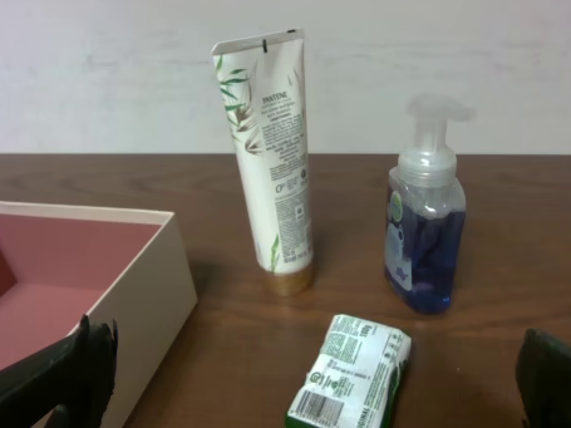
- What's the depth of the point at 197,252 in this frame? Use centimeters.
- Roughly 42.7 cm.
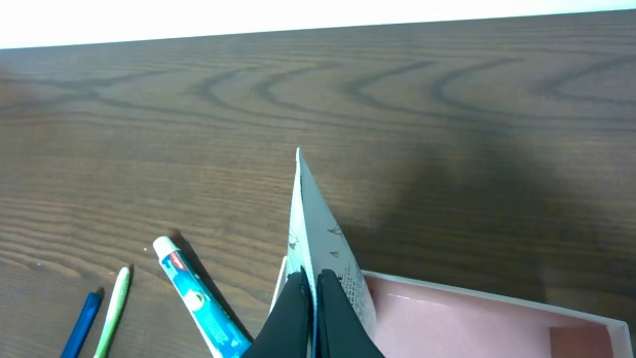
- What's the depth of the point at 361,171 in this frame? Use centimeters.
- Roughly 33.8 cm.
